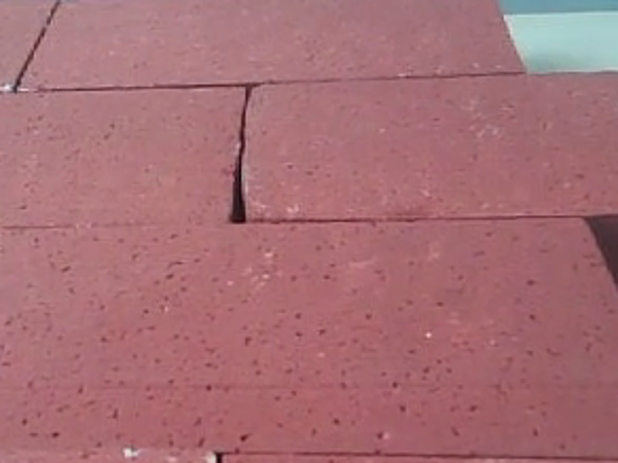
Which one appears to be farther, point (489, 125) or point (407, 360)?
point (489, 125)

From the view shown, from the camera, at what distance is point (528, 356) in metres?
0.326

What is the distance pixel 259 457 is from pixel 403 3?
0.335 m

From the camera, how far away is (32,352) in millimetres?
326

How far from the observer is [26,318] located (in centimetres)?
34.1

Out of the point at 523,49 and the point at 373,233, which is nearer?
the point at 373,233

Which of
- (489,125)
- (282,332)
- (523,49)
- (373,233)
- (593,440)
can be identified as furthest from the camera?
(523,49)

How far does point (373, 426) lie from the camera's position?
0.300 m

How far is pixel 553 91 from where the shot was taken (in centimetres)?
47.2

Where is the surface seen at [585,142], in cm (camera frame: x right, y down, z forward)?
(10.7, -3.5, 43.3)

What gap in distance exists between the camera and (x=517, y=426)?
0.301 m

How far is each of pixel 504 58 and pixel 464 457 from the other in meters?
0.259

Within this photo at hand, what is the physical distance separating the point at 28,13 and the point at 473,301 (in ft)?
1.095

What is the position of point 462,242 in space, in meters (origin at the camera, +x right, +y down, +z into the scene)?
(0.053, 0.004, 0.376)

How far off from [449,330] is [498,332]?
15 millimetres

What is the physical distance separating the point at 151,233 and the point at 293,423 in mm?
113

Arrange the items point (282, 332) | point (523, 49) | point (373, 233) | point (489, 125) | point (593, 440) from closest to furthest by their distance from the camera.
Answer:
point (593, 440)
point (282, 332)
point (373, 233)
point (489, 125)
point (523, 49)

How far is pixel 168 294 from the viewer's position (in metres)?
0.351

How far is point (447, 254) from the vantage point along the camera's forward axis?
0.370m

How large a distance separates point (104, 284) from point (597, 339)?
160mm

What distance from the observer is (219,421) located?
0.300m

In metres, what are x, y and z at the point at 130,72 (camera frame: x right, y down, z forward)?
(-0.086, -0.077, 0.502)

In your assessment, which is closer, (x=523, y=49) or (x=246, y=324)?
(x=246, y=324)
